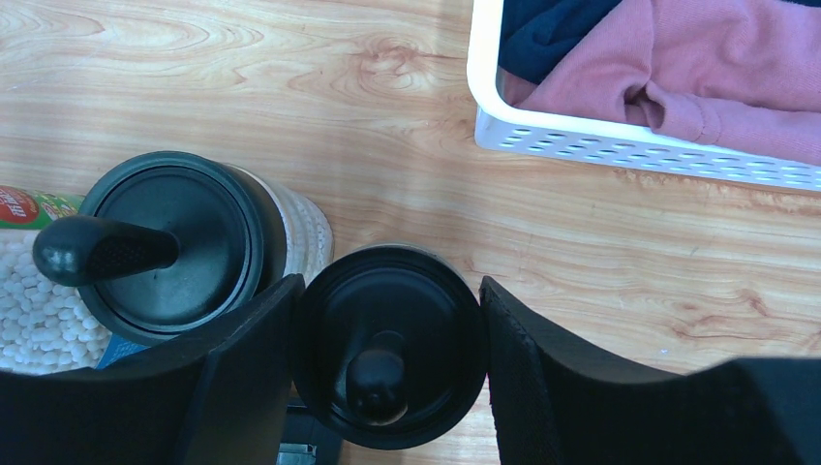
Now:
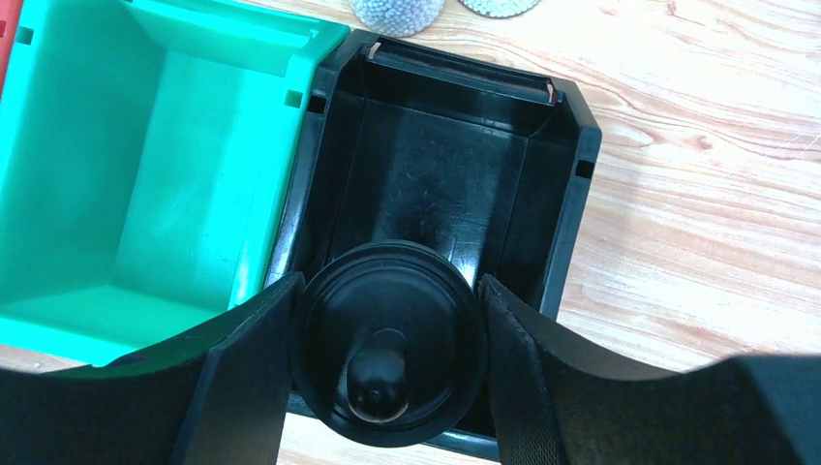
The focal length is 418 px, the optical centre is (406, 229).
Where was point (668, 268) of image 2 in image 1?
out of view
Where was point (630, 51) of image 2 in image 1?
hidden
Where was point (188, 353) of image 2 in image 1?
on the gripper
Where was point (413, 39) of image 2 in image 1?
hidden
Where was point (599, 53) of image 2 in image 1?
hidden
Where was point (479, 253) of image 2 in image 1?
out of view
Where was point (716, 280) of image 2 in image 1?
out of view
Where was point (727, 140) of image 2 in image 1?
hidden
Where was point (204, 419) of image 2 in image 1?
on the gripper
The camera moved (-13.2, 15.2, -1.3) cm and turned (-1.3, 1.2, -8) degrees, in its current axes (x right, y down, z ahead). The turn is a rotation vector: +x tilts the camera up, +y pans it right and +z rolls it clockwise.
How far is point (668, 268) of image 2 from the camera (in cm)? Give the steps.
Match in image 1: out of view, so can't triangulate
Depth by eye: about 24.6 cm
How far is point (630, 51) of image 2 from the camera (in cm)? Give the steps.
Match in image 1: hidden, so can't triangulate
Depth by eye: about 24.8 cm
